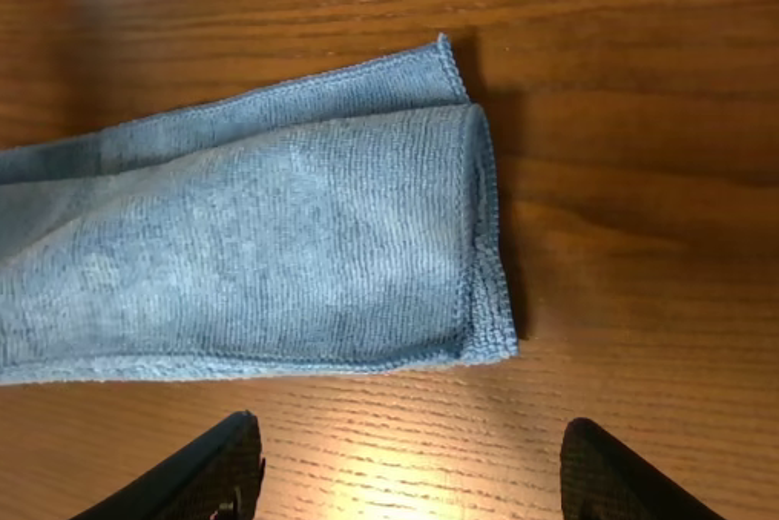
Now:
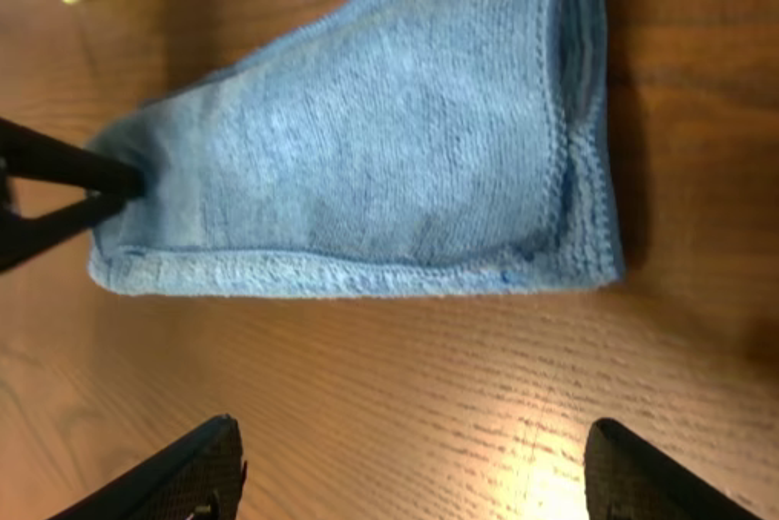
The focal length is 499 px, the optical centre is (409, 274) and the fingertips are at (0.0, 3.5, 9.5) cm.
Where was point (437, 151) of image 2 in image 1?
[345, 258]
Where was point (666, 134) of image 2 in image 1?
[542, 239]
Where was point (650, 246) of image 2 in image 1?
[533, 321]
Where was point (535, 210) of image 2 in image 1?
[448, 313]
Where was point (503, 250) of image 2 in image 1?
[431, 350]
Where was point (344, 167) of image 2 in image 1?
[229, 266]
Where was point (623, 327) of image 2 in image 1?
[520, 385]
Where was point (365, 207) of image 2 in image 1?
[263, 306]
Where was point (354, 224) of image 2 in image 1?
[252, 323]
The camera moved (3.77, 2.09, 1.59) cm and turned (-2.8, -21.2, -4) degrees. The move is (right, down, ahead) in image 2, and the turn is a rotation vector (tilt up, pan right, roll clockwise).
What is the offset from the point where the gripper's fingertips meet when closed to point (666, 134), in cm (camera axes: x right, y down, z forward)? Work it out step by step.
Match in image 1: (542, 239)
Lens distortion: small
With the camera's turn undone = (542, 239) rotated by (2.8, 21.2, 4) degrees = (778, 223)
Shift in x = 778 - 666 = 112 px
Pixels from centre = 778 - 409 = 369 px
Depth = (focal length * move right - pixels from centre * move ahead) / shift = (499 * 3.77 - 369 * 1.59) / 112 = (1881.23 - 586.71) / 112 = 1294.52 / 112 = 11.6 cm
Right of the camera = (x - centre x) * depth / focal length = (666 - 409) * 11.6 / 499 = 6.0 cm
Down from the camera = (y - centre y) * depth / focal length = (134 - 274) * 11.6 / 499 = -3.3 cm
From the fingertips = (right, down, depth) - fingertips = (6.0, -3.3, 11.6) - (0.0, 3.5, 9.5) = (6.0, -6.8, 2.1) cm
Between the fingers? no
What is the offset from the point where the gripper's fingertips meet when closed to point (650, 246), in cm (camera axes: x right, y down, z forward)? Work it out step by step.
Match in image 1: (533, 321)
Lens distortion: small
With the camera's turn undone = (533, 321) rotated by (2.8, 21.2, 4) degrees = (755, 320)
Shift in x = 755 - 650 = 105 px
Pixels from centre = 755 - 409 = 346 px
Depth = (focal length * move right - pixels from centre * move ahead) / shift = (499 * 3.77 - 346 * 1.59) / 105 = (1881.23 - 550.14) / 105 = 1331.09 / 105 = 12.7 cm
Right of the camera = (x - centre x) * depth / focal length = (650 - 409) * 12.7 / 499 = 6.1 cm
Down from the camera = (y - centre y) * depth / focal length = (246 - 274) * 12.7 / 499 = -0.7 cm
From the fingertips = (right, down, depth) - fingertips = (6.1, -0.7, 12.7) - (0.0, 3.5, 9.5) = (6.1, -4.2, 3.2) cm
Between the fingers? no
